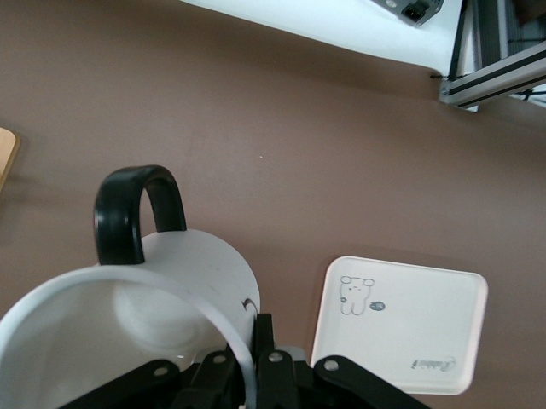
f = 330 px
In the comparison between point x=101, y=290 and point x=527, y=114, the closer to the camera is point x=101, y=290.
Straight-line distance, point x=185, y=328 to point x=527, y=114: 68.7 centimeters.
Point x=514, y=381 is more remote from the camera than point x=185, y=328 by 41.1 centimeters.
Comparing point x=530, y=259 and point x=103, y=233, the more distant object is point x=530, y=259.
From the lens, point x=23, y=324 is about 11.7 centimeters away.
Going straight from point x=514, y=381 to point x=103, y=233 covers 77.9 centimeters.
